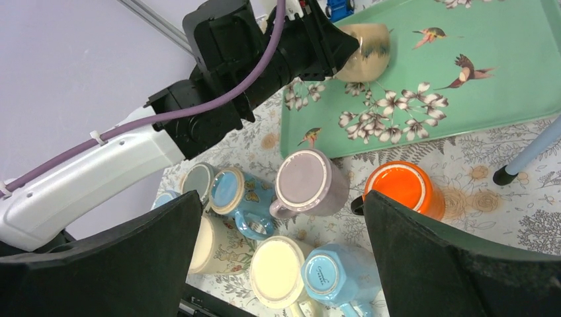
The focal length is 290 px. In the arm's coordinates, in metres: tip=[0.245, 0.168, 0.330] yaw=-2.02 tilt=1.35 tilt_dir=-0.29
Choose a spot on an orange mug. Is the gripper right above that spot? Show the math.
Orange mug: pixel (398, 179)
Going straight down, the gripper lands at: (421, 254)
Error right in the image ≈ 0.007 m (measured parallel to the ground, though from here the point appears left of the landing spot)
Error up in the image ≈ 0.083 m
Image right, in the arm's axes = (cos(yaw), sin(yaw)) = (cos(-2.02), sin(-2.02)) = (-0.434, -0.901)
Image up, in the arm's axes = (-sin(yaw), cos(yaw)) = (0.901, -0.434)
Move = error right · image right + error up · image up = 0.007 · (-0.434, -0.901) + 0.083 · (0.901, -0.434) = (0.072, -0.042) m
Target = tip + move = (0.245, 0.168) + (0.072, -0.042) = (0.317, 0.126) m
Length of the move = √(0.072² + (-0.042)²) = 0.083 m
Lined up (within 0.02 m)? 0.083 ≥ 0.02, so no
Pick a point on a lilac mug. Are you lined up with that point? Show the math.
Lilac mug: pixel (312, 183)
Going straight down, the gripper lands at: (421, 254)
Error right in the image ≈ -0.116 m
Error up in the image ≈ 0.104 m
Image right, in the arm's axes = (cos(yaw), sin(yaw)) = (cos(-2.02), sin(-2.02)) = (-0.434, -0.901)
Image up, in the arm's axes = (-sin(yaw), cos(yaw)) = (0.901, -0.434)
Move = error right · image right + error up · image up = -0.116 · (-0.434, -0.901) + 0.104 · (0.901, -0.434) = (0.144, 0.059) m
Target = tip + move = (0.245, 0.168) + (0.144, 0.059) = (0.389, 0.227) m
Length of the move = √(0.144² + 0.059²) = 0.156 m
Lined up (within 0.02 m)? 0.156 ≥ 0.02, so no
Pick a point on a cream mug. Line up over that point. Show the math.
Cream mug: pixel (281, 252)
Going straight down, the gripper lands at: (421, 254)
Error right in the image ≈ -0.173 m
Error up in the image ≈ 0.008 m
Image right, in the arm's axes = (cos(yaw), sin(yaw)) = (cos(-2.02), sin(-2.02)) = (-0.434, -0.901)
Image up, in the arm's axes = (-sin(yaw), cos(yaw)) = (0.901, -0.434)
Move = error right · image right + error up · image up = -0.173 · (-0.434, -0.901) + 0.008 · (0.901, -0.434) = (0.082, 0.152) m
Target = tip + move = (0.245, 0.168) + (0.082, 0.152) = (0.327, 0.320) m
Length of the move = √(0.082² + 0.152²) = 0.173 m
Lined up before moving (within 0.02 m)? 0.173 ≥ 0.02, so no
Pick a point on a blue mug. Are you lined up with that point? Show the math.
Blue mug: pixel (242, 197)
Going straight down, the gripper lands at: (421, 254)
Error right in the image ≈ -0.234 m
Error up in the image ≈ 0.097 m
Image right, in the arm's axes = (cos(yaw), sin(yaw)) = (cos(-2.02), sin(-2.02)) = (-0.434, -0.901)
Image up, in the arm's axes = (-sin(yaw), cos(yaw)) = (0.901, -0.434)
Move = error right · image right + error up · image up = -0.234 · (-0.434, -0.901) + 0.097 · (0.901, -0.434) = (0.189, 0.169) m
Target = tip + move = (0.245, 0.168) + (0.189, 0.169) = (0.434, 0.337) m
Length of the move = √(0.189² + 0.169²) = 0.254 m
Lined up (within 0.02 m)? 0.254 ≥ 0.02, so no
